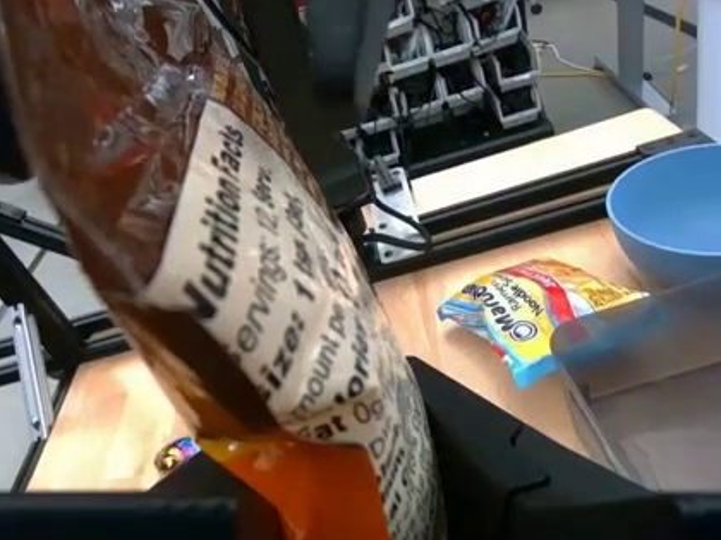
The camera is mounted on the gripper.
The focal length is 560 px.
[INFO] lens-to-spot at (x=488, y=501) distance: 0.064 metres
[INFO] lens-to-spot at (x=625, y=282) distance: 0.513 metres
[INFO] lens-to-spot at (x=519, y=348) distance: 0.414 metres
